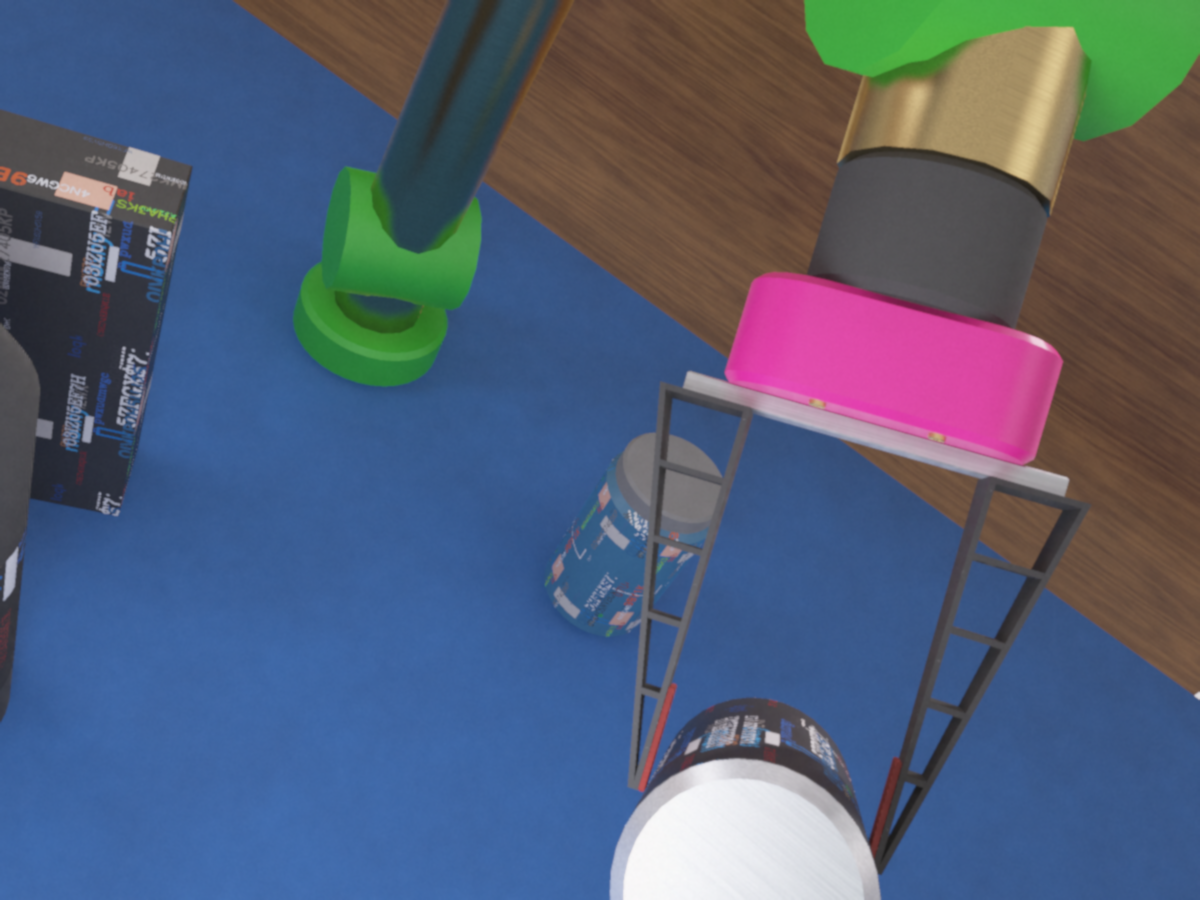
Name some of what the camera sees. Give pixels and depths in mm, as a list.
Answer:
- jar (617,537): 710 mm

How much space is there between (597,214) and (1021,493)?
2.886 ft

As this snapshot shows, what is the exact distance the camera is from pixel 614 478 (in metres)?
0.71

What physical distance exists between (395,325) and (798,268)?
17.05 inches

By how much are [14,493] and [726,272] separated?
789 mm

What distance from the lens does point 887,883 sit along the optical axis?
2.441 feet

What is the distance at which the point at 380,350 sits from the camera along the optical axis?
2.690 feet

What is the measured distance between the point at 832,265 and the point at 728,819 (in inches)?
6.07

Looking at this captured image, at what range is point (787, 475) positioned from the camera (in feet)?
3.17

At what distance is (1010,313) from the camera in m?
0.33

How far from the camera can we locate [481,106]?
2.198ft

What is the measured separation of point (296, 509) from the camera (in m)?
0.75

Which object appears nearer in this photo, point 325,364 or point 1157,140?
point 325,364

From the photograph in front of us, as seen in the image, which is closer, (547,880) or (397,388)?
(547,880)

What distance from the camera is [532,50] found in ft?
2.11

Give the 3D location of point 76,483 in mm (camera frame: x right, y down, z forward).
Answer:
(-301, 19, 669)

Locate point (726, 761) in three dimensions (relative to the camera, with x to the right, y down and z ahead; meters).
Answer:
(0.031, 0.077, 0.289)

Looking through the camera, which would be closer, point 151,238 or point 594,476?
point 151,238
